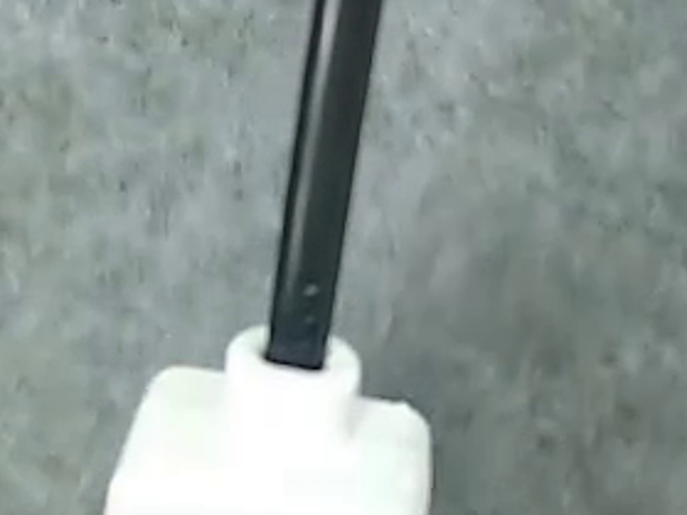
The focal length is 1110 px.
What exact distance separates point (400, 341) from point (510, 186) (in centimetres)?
3.7

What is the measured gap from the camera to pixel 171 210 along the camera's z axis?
19.6 cm

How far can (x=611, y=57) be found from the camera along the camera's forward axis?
0.224 meters

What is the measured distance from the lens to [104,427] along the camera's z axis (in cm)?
18.6

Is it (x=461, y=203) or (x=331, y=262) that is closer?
(x=331, y=262)

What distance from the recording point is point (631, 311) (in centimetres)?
21.5

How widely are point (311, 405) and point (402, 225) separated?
9.6cm

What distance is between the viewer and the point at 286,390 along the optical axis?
4.46 inches

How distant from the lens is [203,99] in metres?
0.201

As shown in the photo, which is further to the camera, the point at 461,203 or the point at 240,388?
the point at 461,203

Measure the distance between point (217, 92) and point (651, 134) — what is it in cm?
8.5

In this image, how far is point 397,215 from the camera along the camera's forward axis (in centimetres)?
20.7

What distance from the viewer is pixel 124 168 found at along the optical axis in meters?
0.195

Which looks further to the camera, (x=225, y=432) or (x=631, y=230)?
(x=631, y=230)

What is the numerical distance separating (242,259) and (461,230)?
42 mm

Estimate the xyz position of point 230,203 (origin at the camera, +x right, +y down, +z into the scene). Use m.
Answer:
(-0.020, -0.010, 0.199)

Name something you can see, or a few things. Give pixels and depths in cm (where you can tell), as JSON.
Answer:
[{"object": "black cord", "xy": [333, 70]}, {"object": "white socket block", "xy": [257, 503], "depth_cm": 10.9}]

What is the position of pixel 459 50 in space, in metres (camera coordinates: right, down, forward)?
(0.022, -0.038, 0.216)
